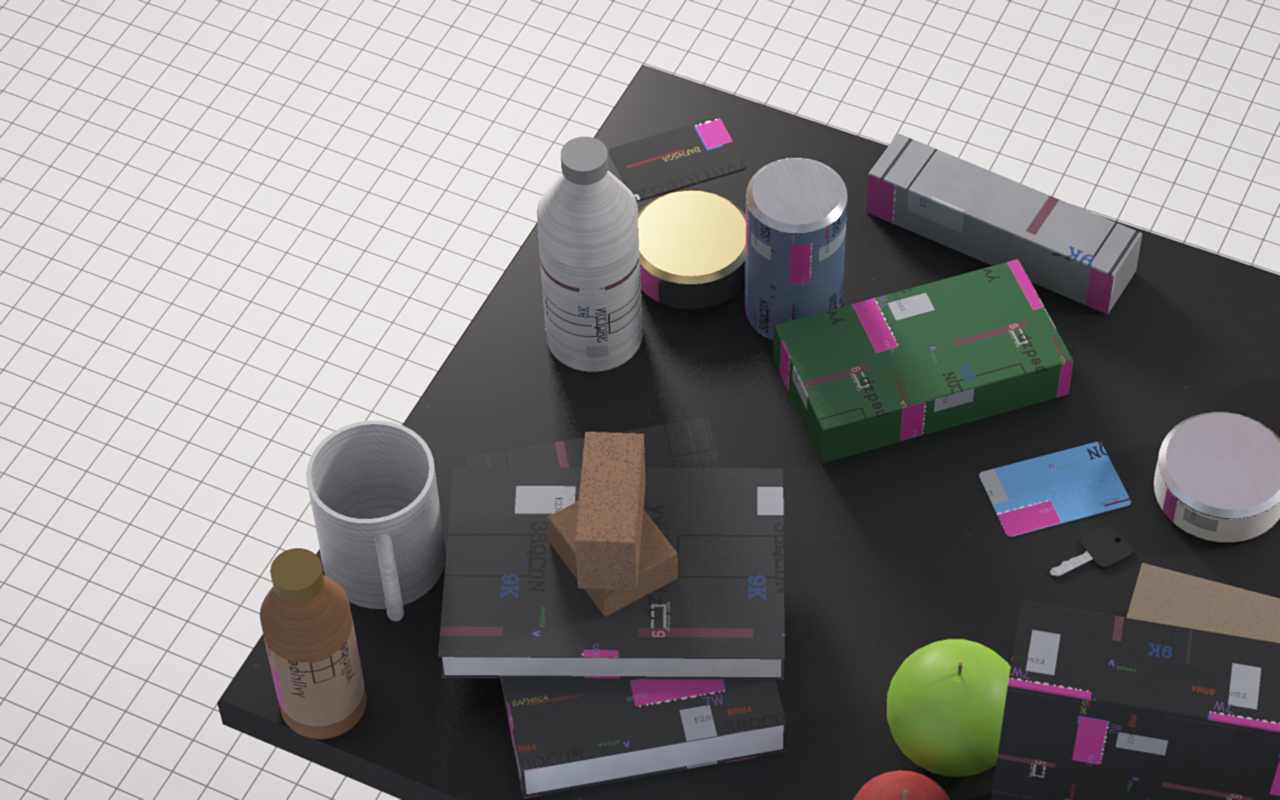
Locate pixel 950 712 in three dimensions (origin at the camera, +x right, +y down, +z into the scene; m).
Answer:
(0.182, 0.184, 1.693)

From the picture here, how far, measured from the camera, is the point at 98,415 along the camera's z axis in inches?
113.18

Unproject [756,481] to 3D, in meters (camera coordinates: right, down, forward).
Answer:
(0.073, 0.051, 1.815)

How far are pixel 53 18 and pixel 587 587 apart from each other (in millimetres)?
1703

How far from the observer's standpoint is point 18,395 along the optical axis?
289.3 centimetres

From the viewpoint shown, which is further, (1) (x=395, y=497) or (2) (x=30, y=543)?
(2) (x=30, y=543)

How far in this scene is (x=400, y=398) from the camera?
2879 mm

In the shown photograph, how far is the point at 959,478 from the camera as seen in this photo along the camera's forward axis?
1.884m

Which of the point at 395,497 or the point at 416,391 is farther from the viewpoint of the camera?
the point at 416,391

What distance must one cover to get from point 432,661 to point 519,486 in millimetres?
122

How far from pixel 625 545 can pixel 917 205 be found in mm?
419

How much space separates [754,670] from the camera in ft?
5.734

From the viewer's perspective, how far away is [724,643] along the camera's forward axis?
1.741 metres

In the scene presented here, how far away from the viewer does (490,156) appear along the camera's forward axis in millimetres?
3078

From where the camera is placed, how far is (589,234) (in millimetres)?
1843

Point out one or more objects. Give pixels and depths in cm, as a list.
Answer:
- box (921,360): 189.7 cm

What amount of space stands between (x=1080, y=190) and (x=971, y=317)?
45.18 inches

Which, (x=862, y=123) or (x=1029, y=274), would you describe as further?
(x=862, y=123)
